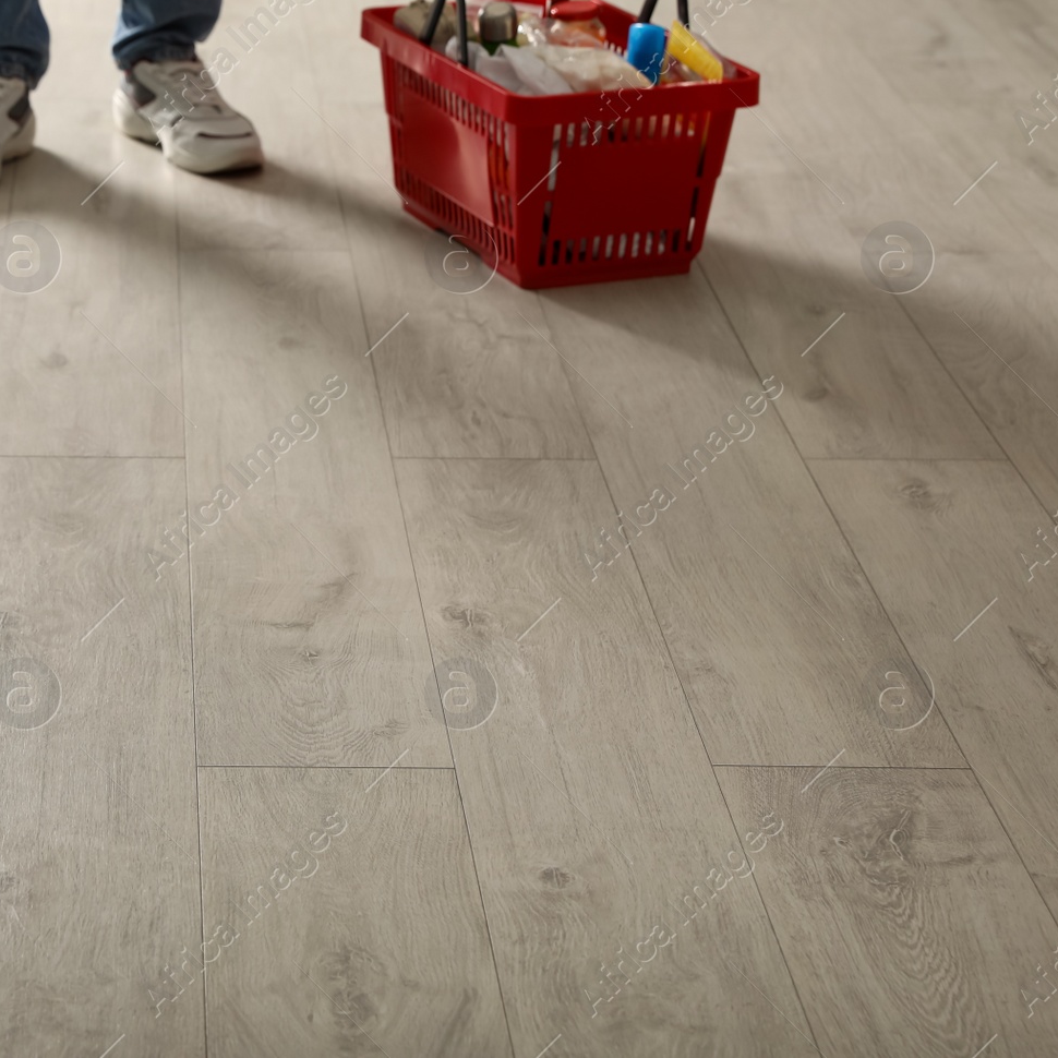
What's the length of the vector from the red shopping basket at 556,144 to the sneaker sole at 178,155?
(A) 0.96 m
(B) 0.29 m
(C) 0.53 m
(C)
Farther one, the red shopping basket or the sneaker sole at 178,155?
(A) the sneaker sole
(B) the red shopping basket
(A)
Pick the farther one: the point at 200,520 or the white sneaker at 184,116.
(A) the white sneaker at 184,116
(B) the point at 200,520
(A)
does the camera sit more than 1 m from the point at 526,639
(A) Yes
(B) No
(A)
